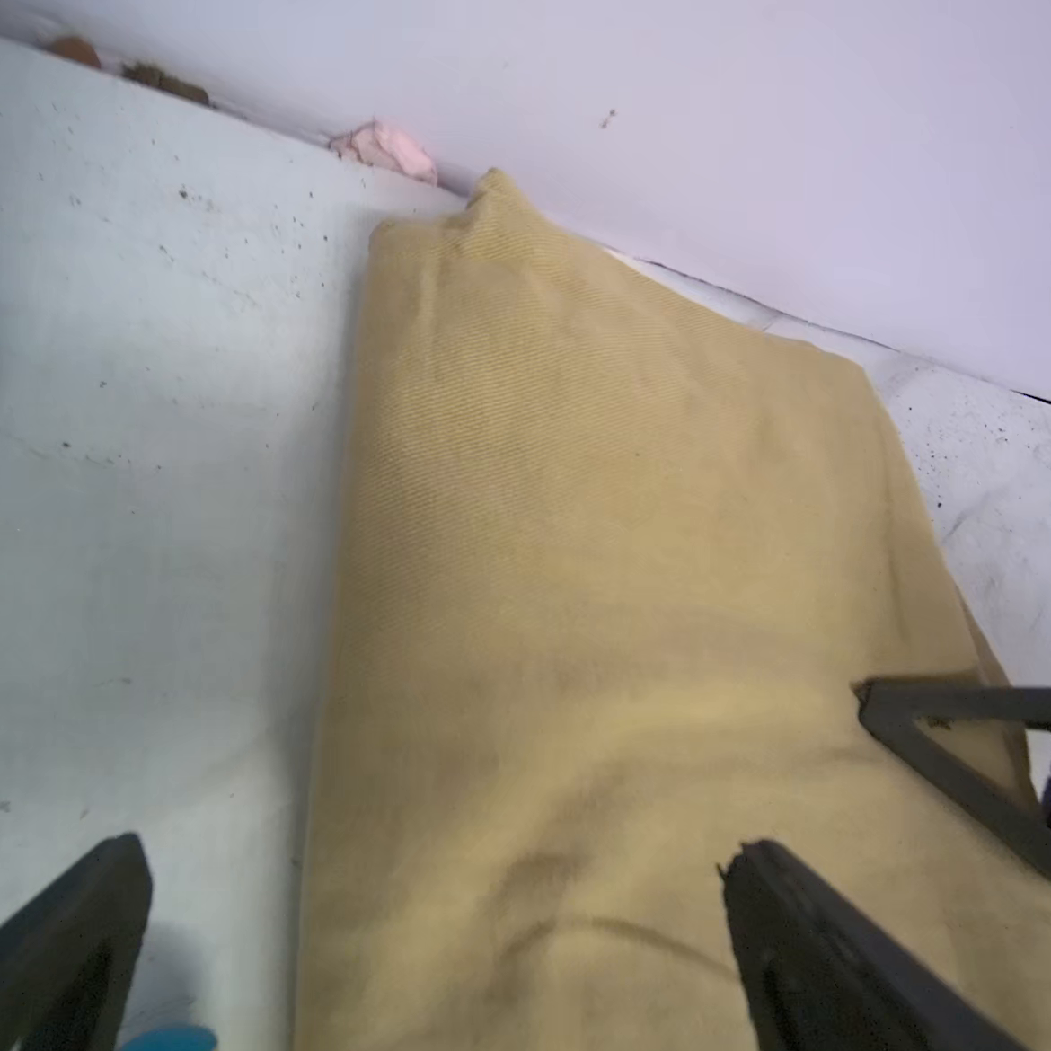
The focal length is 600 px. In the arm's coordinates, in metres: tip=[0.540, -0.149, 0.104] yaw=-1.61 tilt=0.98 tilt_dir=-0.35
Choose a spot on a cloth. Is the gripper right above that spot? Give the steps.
Cloth: pixel (642, 551)
Going straight down, the gripper lands at: (352, 862)
Gap right in the picture ≈ 0.087 m
Gap up in the picture ≈ 0.083 m
Picture right, in the arm's axes = (cos(yaw), sin(yaw)) = (cos(-1.61), sin(-1.61)) = (-0.039, -0.999)
Picture up, in the arm's axes = (-sin(yaw), cos(yaw)) = (0.999, -0.039)
Move = gap right × picture right + gap up × picture up = 0.087 × (-0.039, -0.999) + 0.083 × (0.999, -0.039) = (0.080, -0.090) m
Goal = tip + move = (0.540, -0.149) + (0.080, -0.090) = (0.620, -0.239) m
Length of the move = √(0.080² + (-0.090)²) = 0.120 m
Lined up (within 0.02 m)? 0.120 ≥ 0.02, so no
